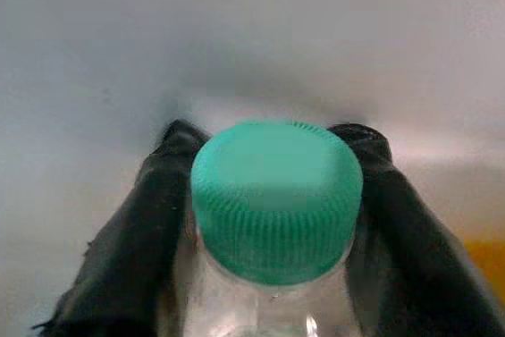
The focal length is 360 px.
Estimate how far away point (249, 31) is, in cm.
8.2
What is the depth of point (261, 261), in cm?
6.6
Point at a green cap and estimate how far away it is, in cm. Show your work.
Position in the image: (274, 194)
Opposite edges: (192, 204), (359, 204)
Apparent span = 359 - 192 = 167 px
Actual span ≈ 3.1 cm
Depth = focal length · actual span / apparent span = 360 · 3.1 / 167 = 6.7 cm
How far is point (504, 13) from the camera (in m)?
0.079
